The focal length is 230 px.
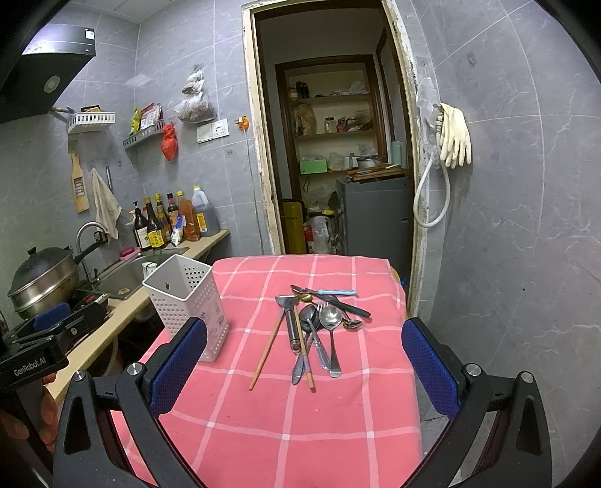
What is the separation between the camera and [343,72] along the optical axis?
1752 mm

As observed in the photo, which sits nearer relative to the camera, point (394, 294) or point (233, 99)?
point (394, 294)

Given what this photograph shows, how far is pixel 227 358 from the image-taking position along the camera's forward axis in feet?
1.18

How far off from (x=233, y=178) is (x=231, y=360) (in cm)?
87.9

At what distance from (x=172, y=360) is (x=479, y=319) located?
905 millimetres

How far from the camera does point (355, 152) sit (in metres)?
2.10

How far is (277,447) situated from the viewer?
0.21 meters

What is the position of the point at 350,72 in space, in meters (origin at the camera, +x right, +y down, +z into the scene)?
(0.480, -1.800, 1.742)

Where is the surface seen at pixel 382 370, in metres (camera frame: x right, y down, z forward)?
(0.122, 0.178, 0.301)

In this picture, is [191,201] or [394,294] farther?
[191,201]

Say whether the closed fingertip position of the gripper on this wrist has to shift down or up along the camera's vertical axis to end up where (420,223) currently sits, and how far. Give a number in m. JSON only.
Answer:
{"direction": "up", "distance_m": 0.159}

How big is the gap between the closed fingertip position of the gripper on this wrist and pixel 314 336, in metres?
0.28

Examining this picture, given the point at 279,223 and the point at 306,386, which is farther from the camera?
the point at 279,223

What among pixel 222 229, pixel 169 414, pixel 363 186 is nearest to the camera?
pixel 169 414

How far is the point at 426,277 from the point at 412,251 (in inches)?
6.18

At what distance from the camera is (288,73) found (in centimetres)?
179.7

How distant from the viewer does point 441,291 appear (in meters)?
1.00

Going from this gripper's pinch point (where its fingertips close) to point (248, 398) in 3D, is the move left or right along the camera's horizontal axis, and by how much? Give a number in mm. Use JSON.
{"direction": "left", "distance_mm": 79}

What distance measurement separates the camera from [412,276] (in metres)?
1.11

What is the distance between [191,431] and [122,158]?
1.31 m

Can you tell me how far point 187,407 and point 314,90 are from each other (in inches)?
97.36

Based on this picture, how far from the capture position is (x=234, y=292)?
0.54 m

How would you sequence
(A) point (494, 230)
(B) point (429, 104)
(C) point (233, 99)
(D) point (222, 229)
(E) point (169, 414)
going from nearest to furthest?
(E) point (169, 414)
(A) point (494, 230)
(B) point (429, 104)
(C) point (233, 99)
(D) point (222, 229)

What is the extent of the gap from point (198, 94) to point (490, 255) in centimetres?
133.9

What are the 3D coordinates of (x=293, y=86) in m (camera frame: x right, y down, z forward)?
(-0.089, -1.665, 1.879)

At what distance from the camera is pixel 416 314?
1169mm

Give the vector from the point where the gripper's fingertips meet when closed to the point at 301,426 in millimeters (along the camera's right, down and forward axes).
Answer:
(-2, 187, 106)
